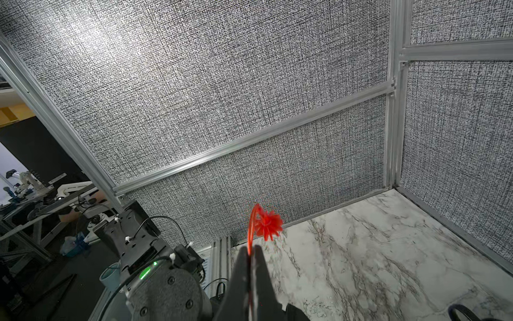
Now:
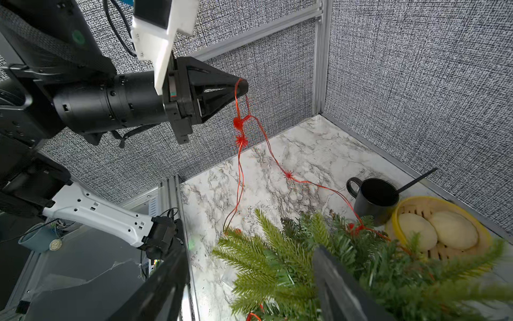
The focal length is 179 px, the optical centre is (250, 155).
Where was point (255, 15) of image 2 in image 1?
[319, 96]
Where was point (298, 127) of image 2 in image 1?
[366, 203]
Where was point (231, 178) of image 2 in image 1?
[284, 253]
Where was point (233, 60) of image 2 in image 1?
[294, 135]
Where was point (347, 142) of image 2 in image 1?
[440, 236]
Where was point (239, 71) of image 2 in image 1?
[299, 144]
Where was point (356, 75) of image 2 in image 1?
[448, 154]
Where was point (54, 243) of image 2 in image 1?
hidden
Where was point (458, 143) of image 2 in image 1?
out of view
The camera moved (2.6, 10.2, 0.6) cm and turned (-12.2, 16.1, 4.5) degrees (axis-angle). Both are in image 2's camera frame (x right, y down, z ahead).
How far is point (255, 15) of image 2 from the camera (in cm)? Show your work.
Same point in image 1: (319, 96)
Lens distortion: small, but non-square pixels can throw off triangulation
Depth by eye ~ 59.2 cm
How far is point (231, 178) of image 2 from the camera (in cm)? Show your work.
Same point in image 1: (284, 253)
Lens distortion: small, but non-square pixels can throw off triangulation
Depth by eye ~ 72.7 cm
